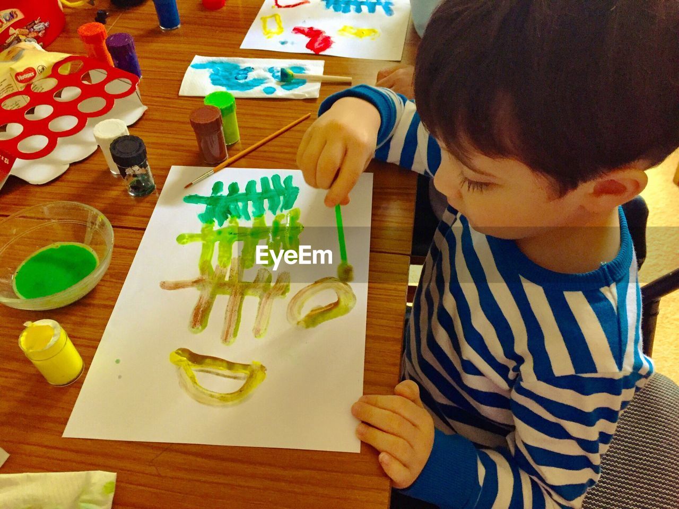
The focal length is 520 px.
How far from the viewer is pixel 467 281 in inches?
26.2

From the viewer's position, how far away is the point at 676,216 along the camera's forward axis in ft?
5.76

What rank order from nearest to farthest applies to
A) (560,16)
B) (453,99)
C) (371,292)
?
1. (560,16)
2. (453,99)
3. (371,292)

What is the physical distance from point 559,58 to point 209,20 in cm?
85

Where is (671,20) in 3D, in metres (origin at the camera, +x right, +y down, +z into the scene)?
(0.25, -0.18, 0.39)

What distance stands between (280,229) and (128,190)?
0.77 ft

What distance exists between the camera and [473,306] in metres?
0.64

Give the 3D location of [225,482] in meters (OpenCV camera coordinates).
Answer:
(-0.11, 0.22, 0.49)

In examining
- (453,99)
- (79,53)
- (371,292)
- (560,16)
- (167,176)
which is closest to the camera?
(560,16)

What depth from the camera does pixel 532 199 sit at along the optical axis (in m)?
0.51

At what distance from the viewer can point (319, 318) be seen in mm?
613

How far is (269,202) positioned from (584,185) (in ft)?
1.37

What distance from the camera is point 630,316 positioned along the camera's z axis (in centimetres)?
56

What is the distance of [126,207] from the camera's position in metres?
0.73

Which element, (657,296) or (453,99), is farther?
(657,296)

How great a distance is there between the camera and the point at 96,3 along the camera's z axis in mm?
1090

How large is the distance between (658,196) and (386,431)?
1.73m

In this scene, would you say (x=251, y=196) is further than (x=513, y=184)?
Yes

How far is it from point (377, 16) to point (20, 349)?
34.7 inches

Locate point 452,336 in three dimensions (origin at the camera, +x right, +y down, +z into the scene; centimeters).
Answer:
(15, 11, 69)

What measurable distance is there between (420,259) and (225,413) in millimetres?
550

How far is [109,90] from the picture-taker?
0.87m

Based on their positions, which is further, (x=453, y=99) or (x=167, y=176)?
(x=167, y=176)
